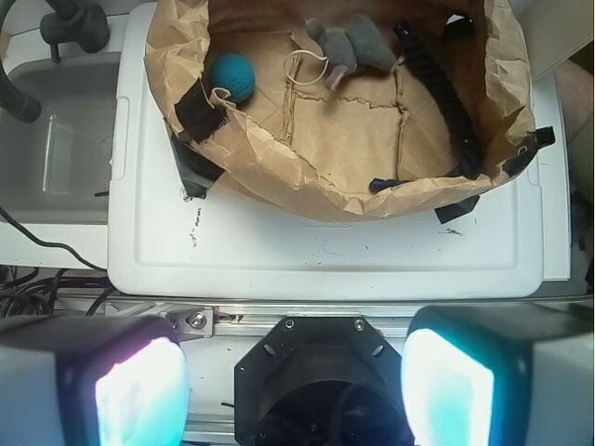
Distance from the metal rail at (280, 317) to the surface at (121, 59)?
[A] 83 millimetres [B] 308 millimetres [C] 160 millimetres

[B] 308 millimetres

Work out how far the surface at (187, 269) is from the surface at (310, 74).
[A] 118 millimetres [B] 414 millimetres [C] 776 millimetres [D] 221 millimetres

[D] 221 millimetres

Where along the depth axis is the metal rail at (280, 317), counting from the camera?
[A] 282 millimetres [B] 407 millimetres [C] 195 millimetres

[A] 282 millimetres

